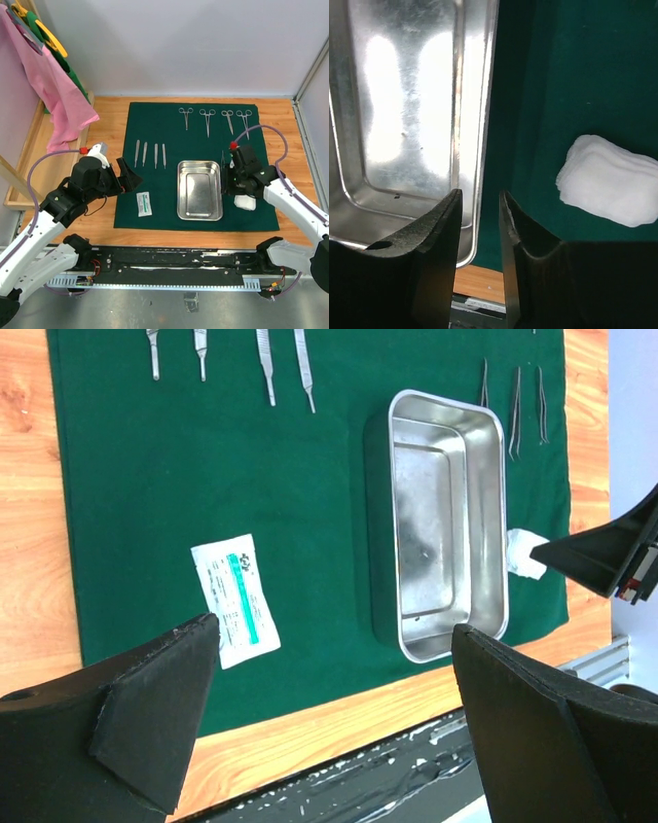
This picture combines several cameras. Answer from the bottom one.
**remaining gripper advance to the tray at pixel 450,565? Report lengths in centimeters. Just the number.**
21.6

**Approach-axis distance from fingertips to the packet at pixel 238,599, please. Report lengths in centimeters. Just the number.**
10.1

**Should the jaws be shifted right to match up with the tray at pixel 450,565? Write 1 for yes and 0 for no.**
1

